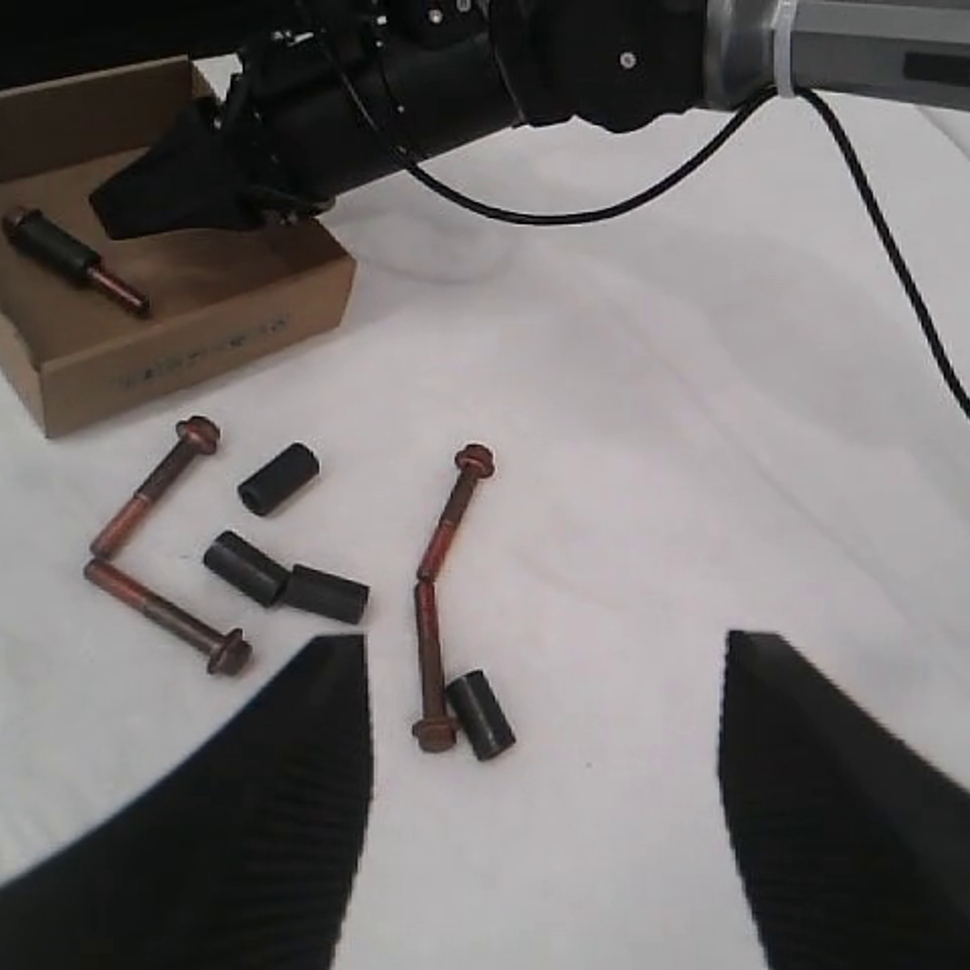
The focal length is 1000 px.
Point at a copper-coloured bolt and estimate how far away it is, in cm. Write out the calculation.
Position in the image: (199, 435)
Edge pixels: (91, 547), (210, 423)
Span in the image = sqrt((210 - 91)^2 + (547 - 423)^2) = 172 px
Real span: about 7.2 cm
Depth = focal length * real span / span in the image = 1000 * 7.2 / 172 = 41.9 cm
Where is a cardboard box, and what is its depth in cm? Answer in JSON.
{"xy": [41, 122], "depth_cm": 48.4}
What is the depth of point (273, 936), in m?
0.082
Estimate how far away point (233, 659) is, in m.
0.401
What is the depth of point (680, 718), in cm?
46.7
